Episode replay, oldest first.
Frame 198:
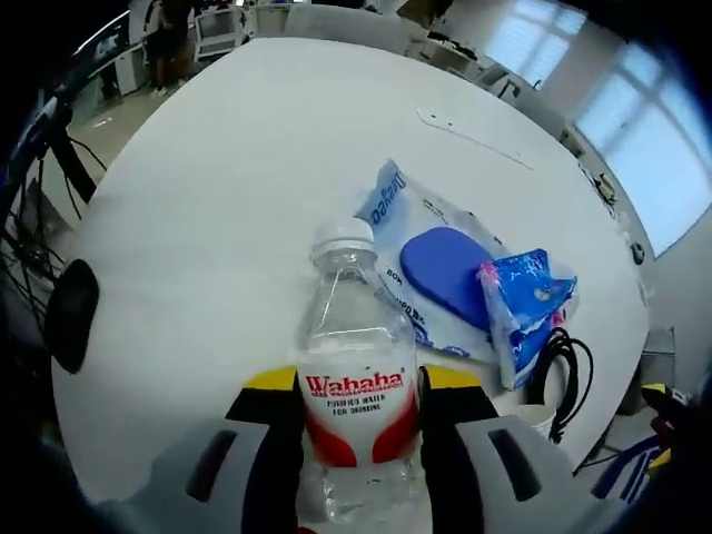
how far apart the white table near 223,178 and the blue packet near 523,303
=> 28.4 centimeters
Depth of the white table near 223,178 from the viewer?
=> 17.9 centimeters
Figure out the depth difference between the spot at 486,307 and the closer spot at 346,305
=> 7.3 centimeters
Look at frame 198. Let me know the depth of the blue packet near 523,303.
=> 15.9 centimeters
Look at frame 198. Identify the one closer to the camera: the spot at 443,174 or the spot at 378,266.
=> the spot at 378,266
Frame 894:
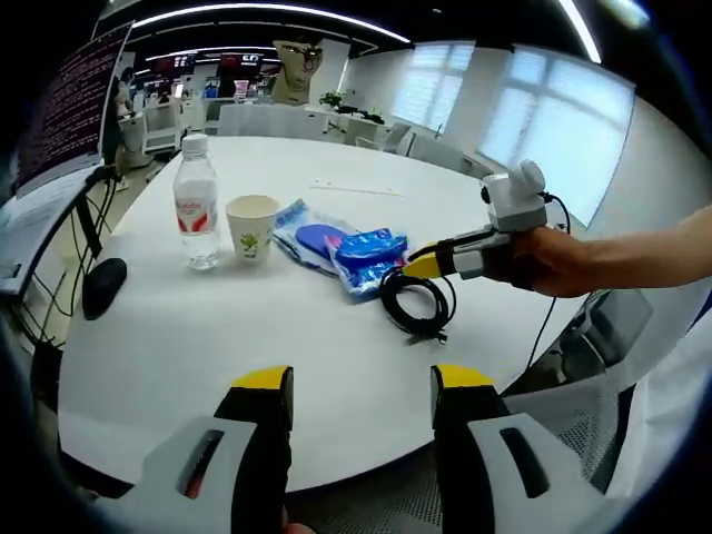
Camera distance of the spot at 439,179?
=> 104.3 centimeters
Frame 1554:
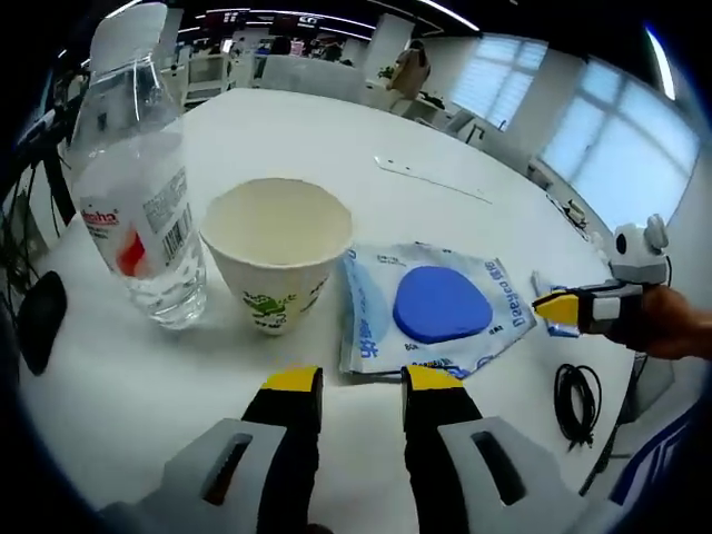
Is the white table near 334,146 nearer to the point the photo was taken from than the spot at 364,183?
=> nope
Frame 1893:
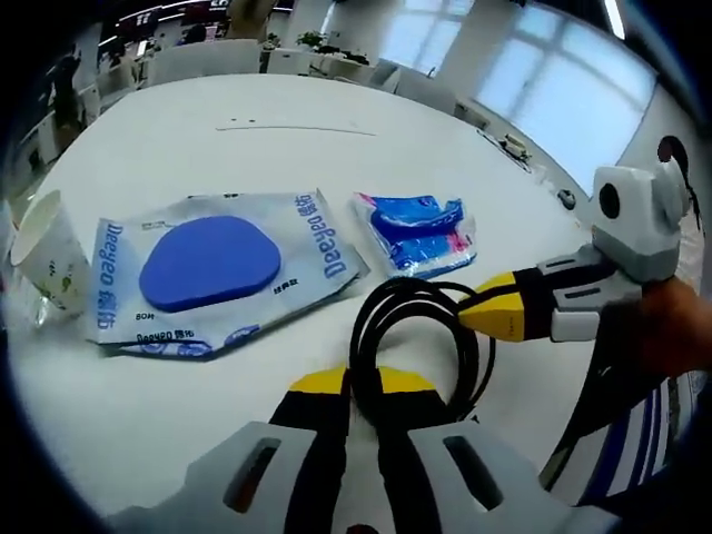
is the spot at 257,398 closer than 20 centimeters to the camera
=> yep
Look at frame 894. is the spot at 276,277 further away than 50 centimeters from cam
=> nope
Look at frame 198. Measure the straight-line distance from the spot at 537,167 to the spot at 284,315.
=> 60.8 centimeters
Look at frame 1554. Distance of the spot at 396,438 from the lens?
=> 12.1 centimeters
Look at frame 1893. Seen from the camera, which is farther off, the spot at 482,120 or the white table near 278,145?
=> the spot at 482,120
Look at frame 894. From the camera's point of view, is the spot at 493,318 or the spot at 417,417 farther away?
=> the spot at 493,318
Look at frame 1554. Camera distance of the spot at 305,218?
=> 12.6 centimeters
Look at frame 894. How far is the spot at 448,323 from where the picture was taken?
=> 32.3 centimeters
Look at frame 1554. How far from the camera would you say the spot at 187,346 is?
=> 11.6 centimeters
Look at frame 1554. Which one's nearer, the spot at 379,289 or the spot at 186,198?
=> the spot at 186,198
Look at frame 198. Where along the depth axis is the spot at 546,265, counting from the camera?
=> 19.7 centimeters
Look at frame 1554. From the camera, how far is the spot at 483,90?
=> 258.3 centimeters
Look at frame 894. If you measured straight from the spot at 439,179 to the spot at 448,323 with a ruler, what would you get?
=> 91.0 centimeters
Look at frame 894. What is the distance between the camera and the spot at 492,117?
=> 219.2 centimeters
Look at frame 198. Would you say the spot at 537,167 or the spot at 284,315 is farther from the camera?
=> the spot at 537,167
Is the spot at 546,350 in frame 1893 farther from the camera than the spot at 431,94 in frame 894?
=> nope
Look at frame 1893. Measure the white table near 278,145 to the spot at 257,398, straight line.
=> 29.7 centimeters
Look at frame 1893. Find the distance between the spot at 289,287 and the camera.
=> 15.3 centimeters
